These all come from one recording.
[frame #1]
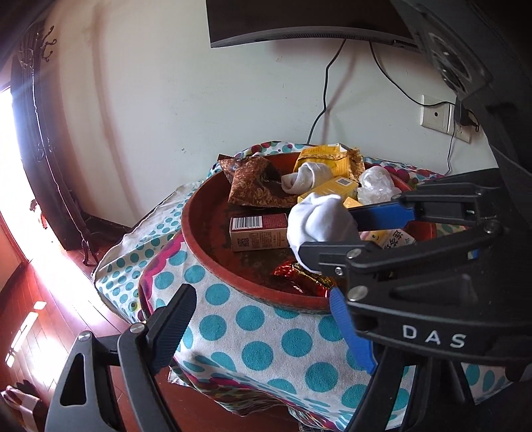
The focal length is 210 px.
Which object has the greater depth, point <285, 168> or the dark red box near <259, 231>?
Point <285, 168>.
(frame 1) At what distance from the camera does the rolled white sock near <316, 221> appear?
12.1 cm.
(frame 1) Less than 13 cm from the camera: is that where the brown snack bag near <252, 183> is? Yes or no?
No.
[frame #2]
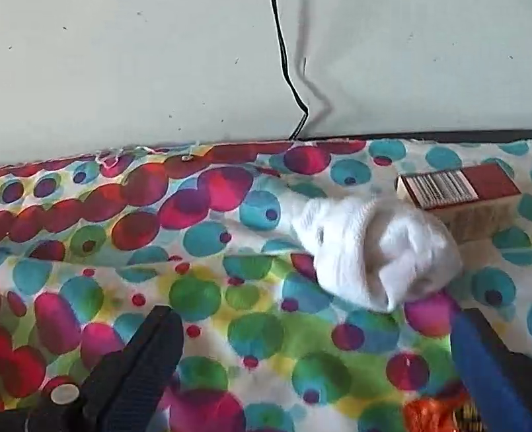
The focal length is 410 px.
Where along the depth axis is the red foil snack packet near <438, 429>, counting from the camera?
12.4 cm.
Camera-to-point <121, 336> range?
17.3 cm.
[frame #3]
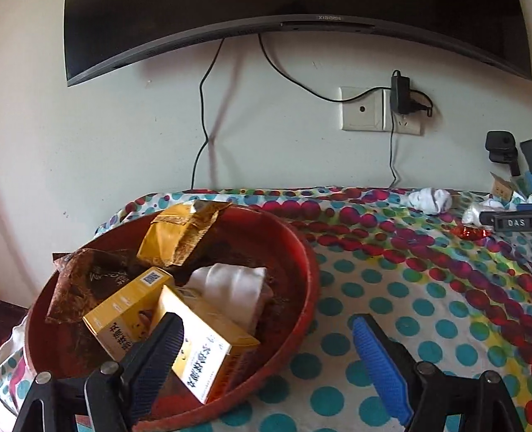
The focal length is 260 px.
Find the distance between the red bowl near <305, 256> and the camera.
24.2 cm.
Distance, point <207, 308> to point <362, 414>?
13.6 cm.
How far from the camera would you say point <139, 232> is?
36.5 cm.
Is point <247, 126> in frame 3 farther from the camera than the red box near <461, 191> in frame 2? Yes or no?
Yes.
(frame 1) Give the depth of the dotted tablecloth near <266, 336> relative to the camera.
15.1 cm.
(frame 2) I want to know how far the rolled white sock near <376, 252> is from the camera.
15.8 cm.
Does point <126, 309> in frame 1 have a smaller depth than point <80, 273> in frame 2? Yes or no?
No.
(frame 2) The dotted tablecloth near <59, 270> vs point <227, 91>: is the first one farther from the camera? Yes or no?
No.
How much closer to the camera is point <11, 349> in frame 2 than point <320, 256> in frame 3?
12.6 cm.
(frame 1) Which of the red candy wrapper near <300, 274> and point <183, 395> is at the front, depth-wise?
The red candy wrapper near <300, 274>.
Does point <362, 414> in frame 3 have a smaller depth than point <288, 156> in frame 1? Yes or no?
Yes.
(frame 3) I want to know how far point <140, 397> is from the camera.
5.9 cm.
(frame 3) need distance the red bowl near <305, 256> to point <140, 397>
20.0 cm.
